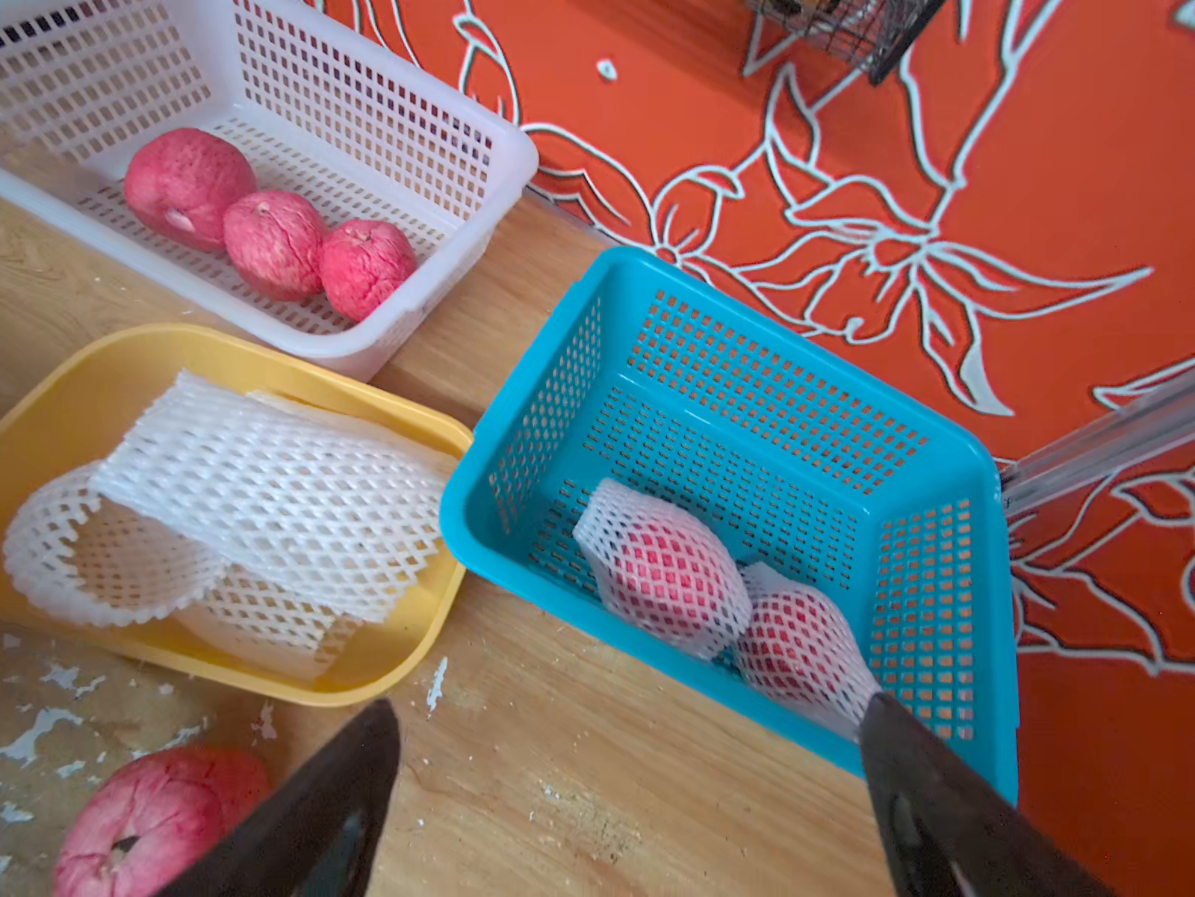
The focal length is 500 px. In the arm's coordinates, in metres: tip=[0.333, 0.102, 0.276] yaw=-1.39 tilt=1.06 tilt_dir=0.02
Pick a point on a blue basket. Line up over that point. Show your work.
Blue basket: at (660, 390)
Spot straight below the gripper: (514, 763)
Error right in the image ≈ 0.092 m
Error up in the image ≈ 0.273 m
Image right, in the arm's axes = (cos(yaw), sin(yaw)) = (cos(-1.39), sin(-1.39)) = (0.180, -0.984)
Image up, in the arm's axes = (-sin(yaw), cos(yaw)) = (0.984, 0.180)
Move = error right · image right + error up · image up = 0.092 · (0.180, -0.984) + 0.273 · (0.984, 0.180) = (0.285, -0.041) m
Target = tip + move = (0.333, 0.102) + (0.285, -0.041) = (0.618, 0.061) m
Distance to move = √(0.285² + (-0.041)²) = 0.288 m
Lined up before the move (within 0.02 m)? 0.288 ≥ 0.02, so no
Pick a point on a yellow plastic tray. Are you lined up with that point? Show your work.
Yellow plastic tray: at (63, 427)
Spot straight below the gripper: (514, 763)
Error right in the image ≈ -0.278 m
Error up in the image ≈ 0.144 m
Image right, in the arm's axes = (cos(yaw), sin(yaw)) = (cos(-1.39), sin(-1.39)) = (0.180, -0.984)
Image up, in the arm's axes = (-sin(yaw), cos(yaw)) = (0.984, 0.180)
Move = error right · image right + error up · image up = -0.278 · (0.180, -0.984) + 0.144 · (0.984, 0.180) = (0.092, 0.299) m
Target = tip + move = (0.333, 0.102) + (0.092, 0.299) = (0.425, 0.401) m
Distance to move = √(0.092² + 0.299²) = 0.313 m
Lined up (within 0.02 m)? 0.313 ≥ 0.02, so no
